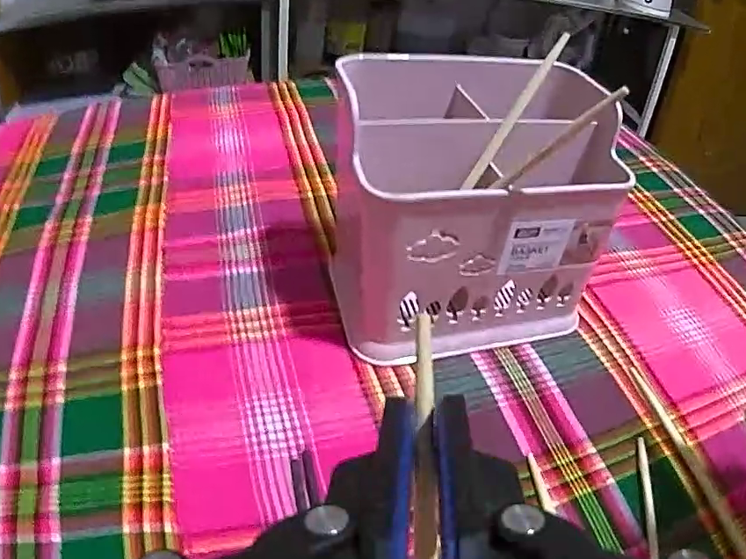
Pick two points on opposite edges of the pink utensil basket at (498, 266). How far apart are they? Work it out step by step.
True size ≈ 17.1 cm
Opposite edges: (479, 349), (487, 58)
Size in pixels = √((487 − 479)² + (349 − 58)²) = 291 px
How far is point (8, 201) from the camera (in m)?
0.356
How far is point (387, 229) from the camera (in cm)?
23.9
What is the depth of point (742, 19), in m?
1.302
